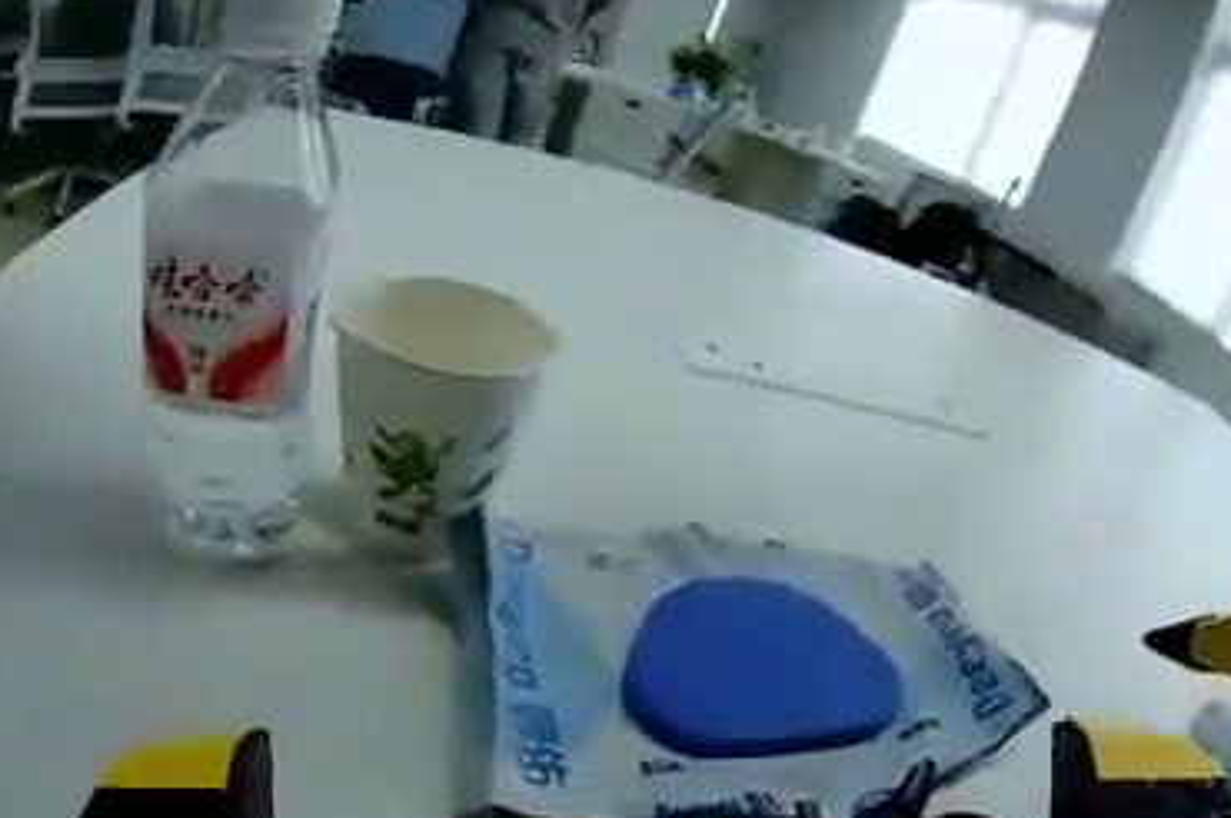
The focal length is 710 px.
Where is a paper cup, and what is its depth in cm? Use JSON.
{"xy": [450, 440], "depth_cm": 20.9}
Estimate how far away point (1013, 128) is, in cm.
302.0
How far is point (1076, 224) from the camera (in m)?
2.62
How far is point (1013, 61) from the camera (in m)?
3.00
